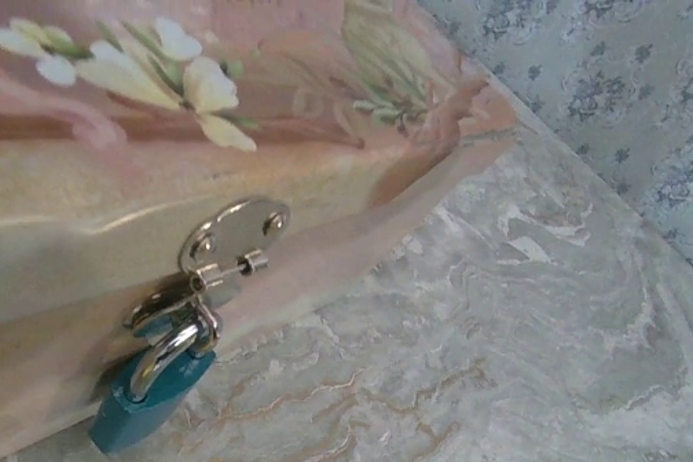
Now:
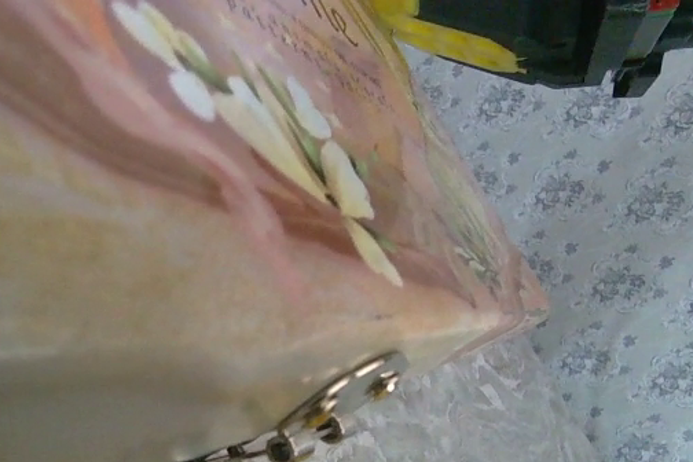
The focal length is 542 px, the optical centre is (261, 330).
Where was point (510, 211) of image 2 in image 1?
[557, 32]
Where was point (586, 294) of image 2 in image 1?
[674, 104]
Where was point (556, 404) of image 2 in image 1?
[645, 244]
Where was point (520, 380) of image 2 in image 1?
[583, 225]
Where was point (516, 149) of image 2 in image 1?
out of view
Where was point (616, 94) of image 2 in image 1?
out of view
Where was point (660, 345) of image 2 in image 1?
out of view
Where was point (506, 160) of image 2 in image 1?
out of view
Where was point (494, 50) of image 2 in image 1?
out of view
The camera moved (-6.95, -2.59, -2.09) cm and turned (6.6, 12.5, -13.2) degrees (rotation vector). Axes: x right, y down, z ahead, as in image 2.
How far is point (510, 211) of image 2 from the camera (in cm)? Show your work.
Match in image 1: (557, 32)
Lens distortion: small
Corrected for the turn = (557, 32) rotated by (-6.6, -12.5, 13.2) degrees = (453, 183)
Parallax in x = 453 − 510 = -57 px
Pixels from centre = 453 − 261 = 192 px
Depth = (focal length × move right − pixels from centre × move ahead) ÷ parallax = (542 × (-6.95) − 192 × (-2.09)) ÷ (-57) = (-3766.9 − (-401.28)) ÷ (-57) = -3365.62 ÷ (-57) = 59.0 cm
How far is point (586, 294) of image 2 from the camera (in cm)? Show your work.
Match in image 1: (674, 104)
Lens distortion: small
Corrected for the turn = (674, 104) rotated by (-6.6, -12.5, 13.2) degrees = (530, 269)
Parallax in x = 530 − 586 = -56 px
Pixels from centre = 530 − 261 = 269 px
Depth = (focal length × move right − pixels from centre × move ahead) ÷ parallax = (542 × (-6.95) − 269 × (-2.09)) ÷ (-56) = (-3766.9 − (-562.21)) ÷ (-56) = -3204.69 ÷ (-56) = 57.2 cm
